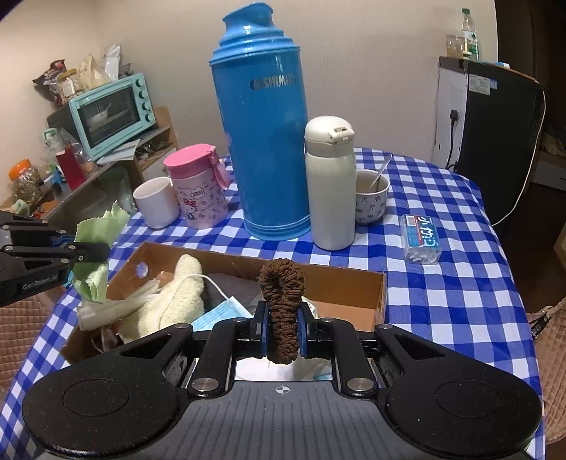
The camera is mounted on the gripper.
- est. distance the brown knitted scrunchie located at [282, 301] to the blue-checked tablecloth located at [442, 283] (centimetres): 28.7
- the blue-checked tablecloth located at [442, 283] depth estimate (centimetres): 31.0
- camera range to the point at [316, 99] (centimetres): 93.7
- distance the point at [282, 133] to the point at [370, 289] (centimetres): 22.3
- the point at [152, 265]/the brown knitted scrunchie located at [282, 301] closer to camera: brown knitted scrunchie located at [282, 301]
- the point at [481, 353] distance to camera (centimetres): 22.4
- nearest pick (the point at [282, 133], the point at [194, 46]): point at [282, 133]
